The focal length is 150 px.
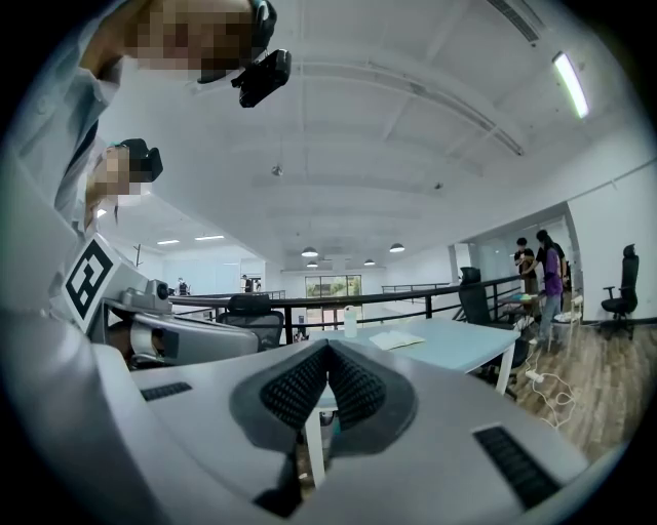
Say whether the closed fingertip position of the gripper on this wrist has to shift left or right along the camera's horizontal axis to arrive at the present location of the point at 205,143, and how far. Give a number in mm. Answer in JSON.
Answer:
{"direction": "left", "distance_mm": 1887}

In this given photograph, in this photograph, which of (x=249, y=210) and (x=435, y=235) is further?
(x=435, y=235)

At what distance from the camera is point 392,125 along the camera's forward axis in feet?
6.527

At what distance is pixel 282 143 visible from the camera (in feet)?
7.571

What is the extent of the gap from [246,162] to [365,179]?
273.1 cm

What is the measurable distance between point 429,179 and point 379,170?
141.4cm

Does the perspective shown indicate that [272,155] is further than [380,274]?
No

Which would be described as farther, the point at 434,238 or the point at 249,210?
the point at 434,238

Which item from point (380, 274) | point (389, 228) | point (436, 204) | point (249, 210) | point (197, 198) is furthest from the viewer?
point (380, 274)

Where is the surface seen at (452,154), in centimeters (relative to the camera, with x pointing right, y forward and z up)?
(255.8, 233.2, 233.6)

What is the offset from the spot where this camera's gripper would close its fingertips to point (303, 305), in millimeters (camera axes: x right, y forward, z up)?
(-223, 1182, -288)

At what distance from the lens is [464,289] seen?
115.9 cm

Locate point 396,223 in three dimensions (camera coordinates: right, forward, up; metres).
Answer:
(2.501, 5.468, 1.594)

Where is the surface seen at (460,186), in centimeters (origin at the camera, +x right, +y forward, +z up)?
(357.5, 324.3, 218.2)

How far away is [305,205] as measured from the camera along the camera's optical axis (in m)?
4.418

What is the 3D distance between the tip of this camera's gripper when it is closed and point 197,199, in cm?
281.4

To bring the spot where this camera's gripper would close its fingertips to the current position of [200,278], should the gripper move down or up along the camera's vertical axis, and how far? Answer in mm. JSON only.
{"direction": "down", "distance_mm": 409}

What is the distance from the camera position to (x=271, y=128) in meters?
1.968

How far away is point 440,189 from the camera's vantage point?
3.534 m

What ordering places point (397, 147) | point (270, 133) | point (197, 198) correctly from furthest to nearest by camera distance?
point (397, 147) > point (270, 133) > point (197, 198)

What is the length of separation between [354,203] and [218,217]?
356.0 cm

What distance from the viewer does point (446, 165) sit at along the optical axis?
268.9cm

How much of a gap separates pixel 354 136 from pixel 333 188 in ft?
4.994

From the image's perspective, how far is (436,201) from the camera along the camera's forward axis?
4181 millimetres

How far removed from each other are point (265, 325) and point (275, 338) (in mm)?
127

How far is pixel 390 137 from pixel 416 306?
5.533m

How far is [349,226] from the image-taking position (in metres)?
5.732
